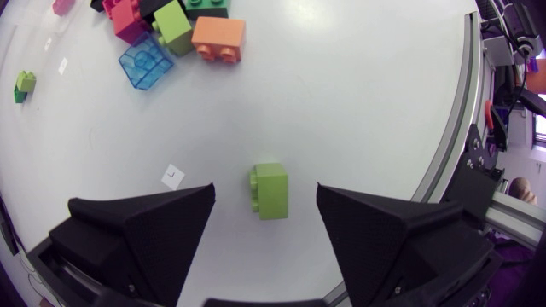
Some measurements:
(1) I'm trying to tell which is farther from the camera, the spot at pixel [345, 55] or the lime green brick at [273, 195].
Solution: the spot at pixel [345, 55]
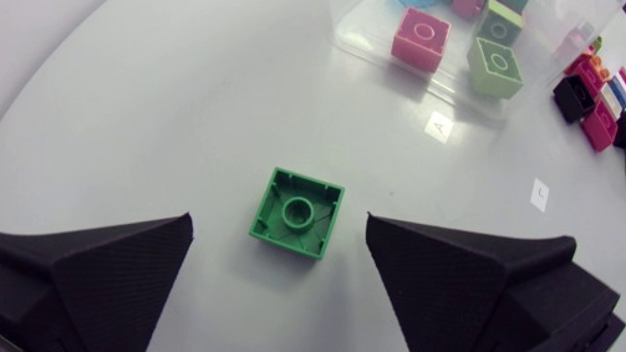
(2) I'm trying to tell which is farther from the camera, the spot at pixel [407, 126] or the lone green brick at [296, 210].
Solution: the spot at pixel [407, 126]
